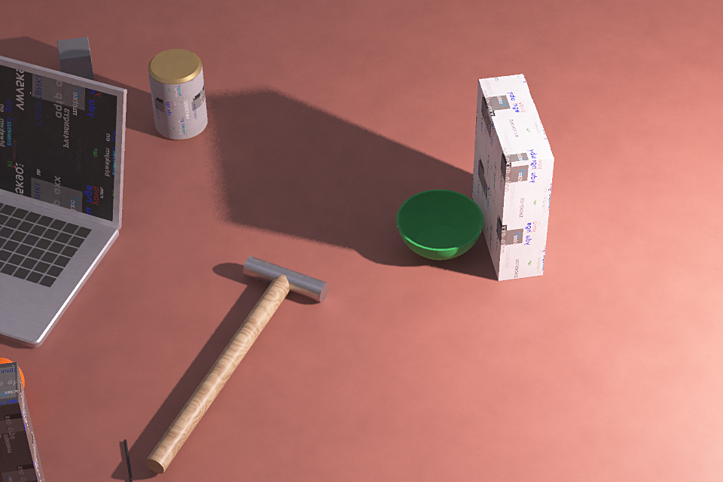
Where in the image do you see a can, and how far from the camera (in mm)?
(178, 94), 2328 mm

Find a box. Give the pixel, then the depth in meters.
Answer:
(512, 176), 2.067 meters

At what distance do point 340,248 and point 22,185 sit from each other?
43.3 cm

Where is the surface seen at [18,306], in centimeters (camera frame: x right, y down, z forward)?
(-43.3, 8.2, 215.8)

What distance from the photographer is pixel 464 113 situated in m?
2.426

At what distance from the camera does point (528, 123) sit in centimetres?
210.0

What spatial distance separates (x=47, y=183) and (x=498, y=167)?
1.986ft

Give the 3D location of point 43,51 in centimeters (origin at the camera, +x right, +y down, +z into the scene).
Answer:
(-47.1, -28.0, 253.2)

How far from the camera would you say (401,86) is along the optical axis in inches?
97.17

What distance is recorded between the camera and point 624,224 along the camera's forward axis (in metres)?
2.266

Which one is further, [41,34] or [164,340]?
[41,34]

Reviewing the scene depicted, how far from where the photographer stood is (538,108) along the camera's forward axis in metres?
2.432

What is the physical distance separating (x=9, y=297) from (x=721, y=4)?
1.163 m

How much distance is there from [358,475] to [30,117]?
0.656 meters

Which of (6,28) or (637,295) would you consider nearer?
(637,295)

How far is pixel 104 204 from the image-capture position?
2.243 meters

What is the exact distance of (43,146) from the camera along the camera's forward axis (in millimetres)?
2239

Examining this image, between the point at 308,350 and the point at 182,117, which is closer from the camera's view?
the point at 308,350

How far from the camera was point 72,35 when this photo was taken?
2.558 metres
